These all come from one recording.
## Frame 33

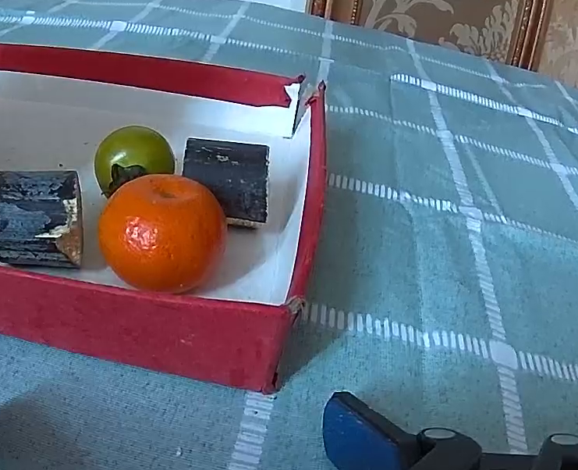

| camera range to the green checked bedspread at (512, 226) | 293 mm. |
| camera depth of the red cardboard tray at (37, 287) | 147 mm. |
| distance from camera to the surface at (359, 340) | 200 mm. |
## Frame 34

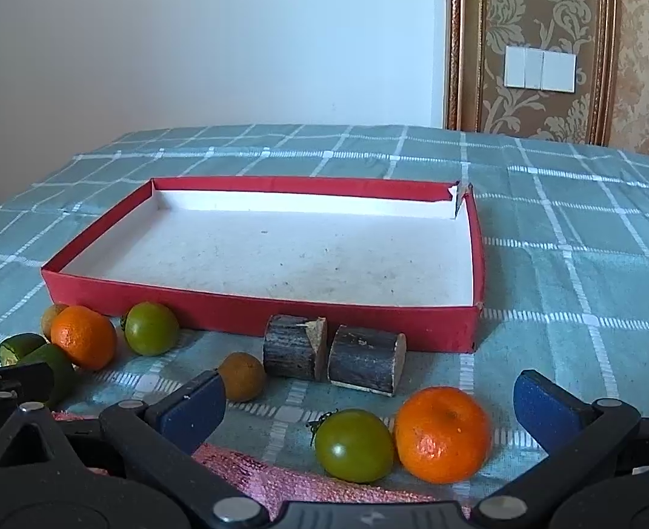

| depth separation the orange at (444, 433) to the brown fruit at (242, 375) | 54 mm. |
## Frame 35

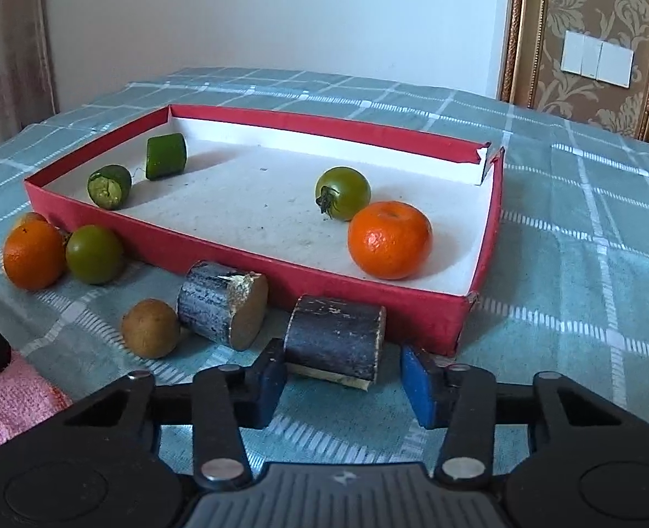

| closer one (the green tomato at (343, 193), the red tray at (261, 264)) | The red tray. |
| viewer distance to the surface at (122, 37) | 860 mm. |
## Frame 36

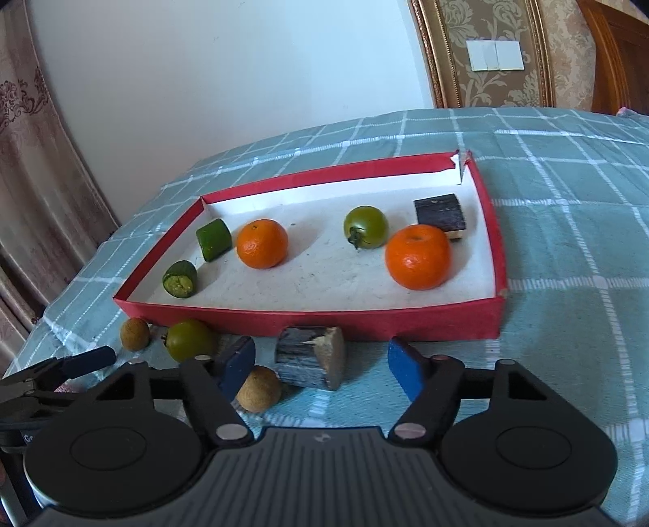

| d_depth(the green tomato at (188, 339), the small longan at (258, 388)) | 35 mm. |
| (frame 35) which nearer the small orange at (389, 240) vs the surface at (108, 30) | The small orange at (389, 240). |
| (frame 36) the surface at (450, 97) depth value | 647 mm. |
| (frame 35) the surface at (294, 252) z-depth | 233 mm. |
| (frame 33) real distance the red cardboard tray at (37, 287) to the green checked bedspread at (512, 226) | 238 mm. |
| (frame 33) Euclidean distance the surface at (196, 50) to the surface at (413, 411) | 348 mm. |
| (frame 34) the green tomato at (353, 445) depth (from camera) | 173 mm. |
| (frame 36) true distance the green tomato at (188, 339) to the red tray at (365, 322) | 114 mm. |
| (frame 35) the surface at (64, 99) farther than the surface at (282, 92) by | 449 mm. |
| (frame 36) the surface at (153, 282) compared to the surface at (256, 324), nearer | The surface at (256, 324). |
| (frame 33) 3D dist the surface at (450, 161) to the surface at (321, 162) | 144 mm. |
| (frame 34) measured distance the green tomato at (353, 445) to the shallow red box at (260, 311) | 108 mm. |
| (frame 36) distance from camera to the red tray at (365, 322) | 153 mm. |
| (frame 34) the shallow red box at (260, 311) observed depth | 258 mm. |
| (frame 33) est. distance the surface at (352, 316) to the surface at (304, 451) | 64 mm. |
